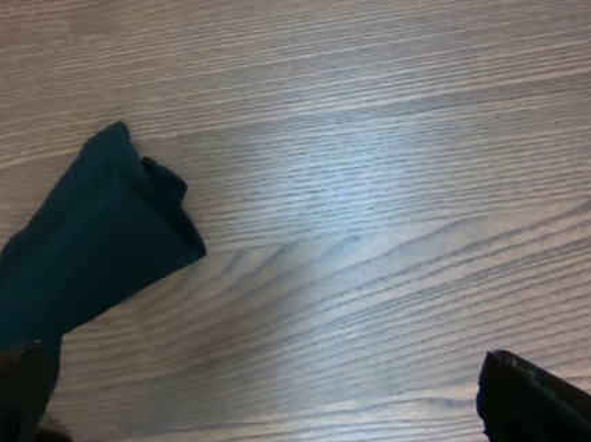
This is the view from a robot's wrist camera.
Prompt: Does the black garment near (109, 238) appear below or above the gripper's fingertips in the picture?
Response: above

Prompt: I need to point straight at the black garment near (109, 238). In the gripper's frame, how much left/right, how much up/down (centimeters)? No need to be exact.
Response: left by 10 centimeters, down by 7 centimeters

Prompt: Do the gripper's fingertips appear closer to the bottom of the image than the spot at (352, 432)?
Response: no

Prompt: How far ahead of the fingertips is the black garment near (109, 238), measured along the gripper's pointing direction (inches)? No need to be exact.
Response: roughly 7 inches

